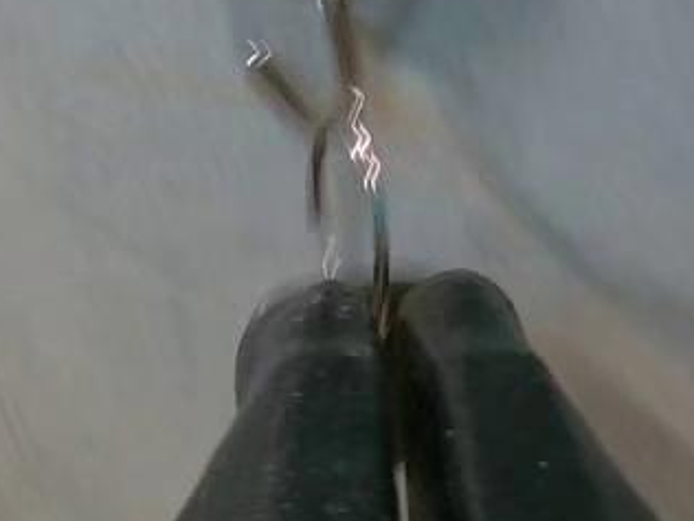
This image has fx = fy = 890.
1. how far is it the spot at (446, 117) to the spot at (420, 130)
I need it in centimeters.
around 0.5 centimetres
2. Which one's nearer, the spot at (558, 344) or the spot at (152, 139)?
the spot at (558, 344)
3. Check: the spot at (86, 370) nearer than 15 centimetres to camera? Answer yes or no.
no
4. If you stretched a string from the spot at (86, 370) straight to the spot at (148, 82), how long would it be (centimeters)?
around 8.7 centimetres
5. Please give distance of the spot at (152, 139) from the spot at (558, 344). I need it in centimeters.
around 8.2 centimetres
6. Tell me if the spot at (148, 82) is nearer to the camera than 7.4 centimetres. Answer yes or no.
no
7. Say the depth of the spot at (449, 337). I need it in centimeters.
around 9.5 centimetres
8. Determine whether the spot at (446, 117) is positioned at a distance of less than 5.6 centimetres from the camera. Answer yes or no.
no
